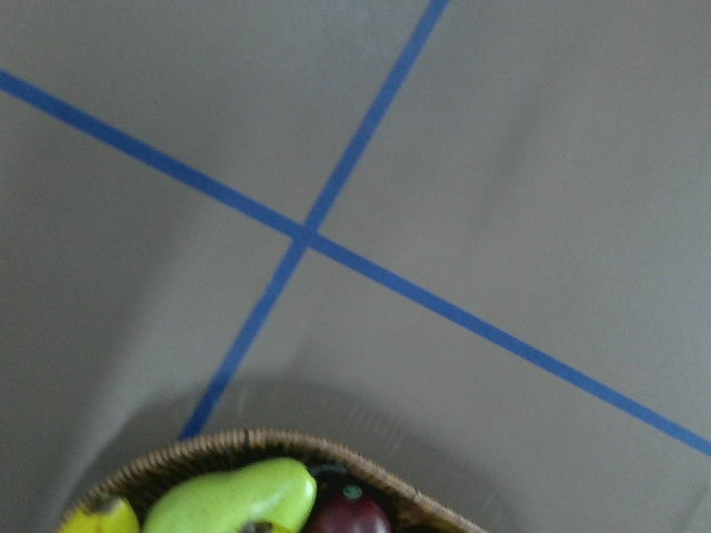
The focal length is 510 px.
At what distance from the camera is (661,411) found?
1.216 feet

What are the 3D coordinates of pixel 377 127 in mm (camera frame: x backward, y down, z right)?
(-315, -85, 13)

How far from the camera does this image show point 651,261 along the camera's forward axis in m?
0.360

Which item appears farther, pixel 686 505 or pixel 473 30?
pixel 686 505

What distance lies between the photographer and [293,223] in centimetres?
30.9

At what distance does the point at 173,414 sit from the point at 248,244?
11.0cm

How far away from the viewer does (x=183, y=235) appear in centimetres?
29.8

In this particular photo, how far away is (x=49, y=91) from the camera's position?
0.915 ft

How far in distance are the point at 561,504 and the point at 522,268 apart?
172 millimetres

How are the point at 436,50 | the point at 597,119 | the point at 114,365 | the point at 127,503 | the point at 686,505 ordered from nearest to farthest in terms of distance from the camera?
1. the point at 127,503
2. the point at 114,365
3. the point at 436,50
4. the point at 597,119
5. the point at 686,505

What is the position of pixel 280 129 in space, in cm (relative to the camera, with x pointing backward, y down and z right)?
(-30.4, -8.0, -4.5)

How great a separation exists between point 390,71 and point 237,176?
0.372 ft

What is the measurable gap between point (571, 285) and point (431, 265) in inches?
3.99

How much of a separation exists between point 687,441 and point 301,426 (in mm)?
286

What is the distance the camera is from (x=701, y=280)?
1.210 ft

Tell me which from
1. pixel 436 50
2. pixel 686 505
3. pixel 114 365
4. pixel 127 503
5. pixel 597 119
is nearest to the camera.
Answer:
pixel 127 503

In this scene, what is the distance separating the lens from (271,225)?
0.307 metres

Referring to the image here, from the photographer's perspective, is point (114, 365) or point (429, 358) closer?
point (114, 365)

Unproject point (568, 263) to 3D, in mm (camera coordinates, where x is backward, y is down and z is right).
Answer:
(-347, -1, 144)

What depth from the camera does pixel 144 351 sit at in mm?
298

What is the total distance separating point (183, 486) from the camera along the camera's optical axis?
0.899 feet

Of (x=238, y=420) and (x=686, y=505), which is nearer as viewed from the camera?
(x=238, y=420)

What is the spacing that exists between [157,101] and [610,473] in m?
0.389
